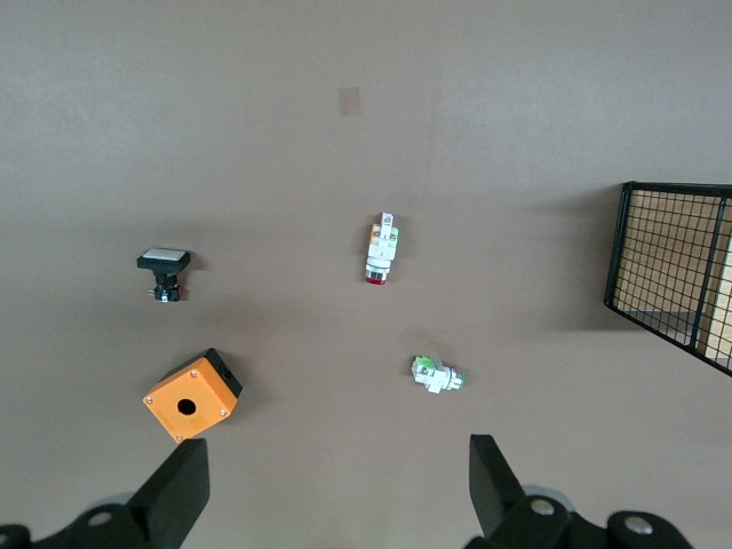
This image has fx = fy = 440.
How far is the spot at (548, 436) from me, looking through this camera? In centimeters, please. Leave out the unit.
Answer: 61.2
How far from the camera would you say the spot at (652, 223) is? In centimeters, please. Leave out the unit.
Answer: 48.4
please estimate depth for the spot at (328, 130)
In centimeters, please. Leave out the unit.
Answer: 50.2
